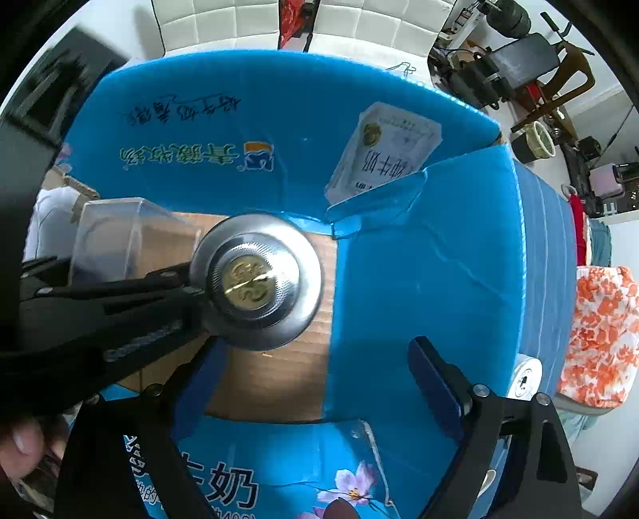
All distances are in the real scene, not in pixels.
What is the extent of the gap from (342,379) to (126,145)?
20.8 cm

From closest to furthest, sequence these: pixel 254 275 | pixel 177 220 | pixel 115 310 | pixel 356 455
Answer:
pixel 115 310 < pixel 254 275 < pixel 356 455 < pixel 177 220

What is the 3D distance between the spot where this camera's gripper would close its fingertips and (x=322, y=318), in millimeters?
40

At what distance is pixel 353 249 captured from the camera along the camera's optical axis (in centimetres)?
16.4

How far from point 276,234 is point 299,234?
0.43 inches

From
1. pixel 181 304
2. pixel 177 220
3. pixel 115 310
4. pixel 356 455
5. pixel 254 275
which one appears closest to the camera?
pixel 115 310

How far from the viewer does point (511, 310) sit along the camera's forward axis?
7.7 centimetres

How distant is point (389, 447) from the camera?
0.377 feet

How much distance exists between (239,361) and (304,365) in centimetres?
4.7

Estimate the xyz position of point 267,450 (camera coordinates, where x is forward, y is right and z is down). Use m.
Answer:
(0.138, -0.035, 0.127)

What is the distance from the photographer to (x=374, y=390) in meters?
0.135

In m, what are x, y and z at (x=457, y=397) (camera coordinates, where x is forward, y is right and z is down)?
(0.065, 0.047, 0.042)

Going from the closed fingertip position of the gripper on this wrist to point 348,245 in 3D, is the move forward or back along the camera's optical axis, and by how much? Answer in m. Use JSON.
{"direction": "forward", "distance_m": 0.037}

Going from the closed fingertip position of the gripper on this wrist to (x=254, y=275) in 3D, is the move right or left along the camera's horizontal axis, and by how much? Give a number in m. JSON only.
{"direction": "left", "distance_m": 0.028}

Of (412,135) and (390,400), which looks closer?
(412,135)

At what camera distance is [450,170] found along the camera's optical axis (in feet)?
0.332

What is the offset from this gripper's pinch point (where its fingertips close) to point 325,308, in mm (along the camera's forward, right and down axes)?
(40, 4, -11)

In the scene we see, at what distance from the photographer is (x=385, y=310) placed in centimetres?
13.7

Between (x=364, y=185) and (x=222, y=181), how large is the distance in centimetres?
8.4

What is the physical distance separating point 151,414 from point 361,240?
0.146 meters

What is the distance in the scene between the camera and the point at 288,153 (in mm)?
114

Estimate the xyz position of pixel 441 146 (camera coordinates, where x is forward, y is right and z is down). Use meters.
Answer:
(0.094, 0.058, -0.059)

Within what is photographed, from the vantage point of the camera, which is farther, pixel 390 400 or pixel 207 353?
pixel 390 400

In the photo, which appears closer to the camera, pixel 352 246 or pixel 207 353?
pixel 207 353

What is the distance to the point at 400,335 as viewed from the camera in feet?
0.412

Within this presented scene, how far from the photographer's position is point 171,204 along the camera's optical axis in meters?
0.154
